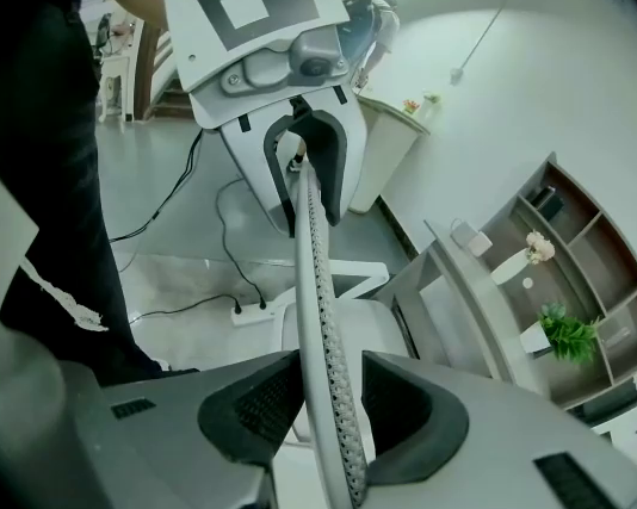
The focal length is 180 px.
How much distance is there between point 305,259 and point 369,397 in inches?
3.77

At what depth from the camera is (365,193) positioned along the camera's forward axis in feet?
4.242

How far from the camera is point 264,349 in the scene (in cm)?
76.6

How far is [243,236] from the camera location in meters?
0.831

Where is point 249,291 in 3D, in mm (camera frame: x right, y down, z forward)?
(-353, 186, 886)

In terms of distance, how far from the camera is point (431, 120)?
107.8 cm

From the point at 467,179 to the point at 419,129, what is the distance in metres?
0.429

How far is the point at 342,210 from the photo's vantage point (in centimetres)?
14.8

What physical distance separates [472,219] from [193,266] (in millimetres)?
1446

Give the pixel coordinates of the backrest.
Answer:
(310, 285)

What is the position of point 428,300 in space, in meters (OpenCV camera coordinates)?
(0.676, 0.283, 0.960)

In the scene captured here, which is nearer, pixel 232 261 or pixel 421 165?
pixel 232 261

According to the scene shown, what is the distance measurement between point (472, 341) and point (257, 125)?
3.721 ft

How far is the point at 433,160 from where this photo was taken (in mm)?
1080

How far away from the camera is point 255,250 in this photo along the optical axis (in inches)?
31.68

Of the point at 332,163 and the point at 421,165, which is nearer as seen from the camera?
the point at 332,163

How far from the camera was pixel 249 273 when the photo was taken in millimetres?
795

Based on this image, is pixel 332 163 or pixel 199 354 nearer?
pixel 332 163
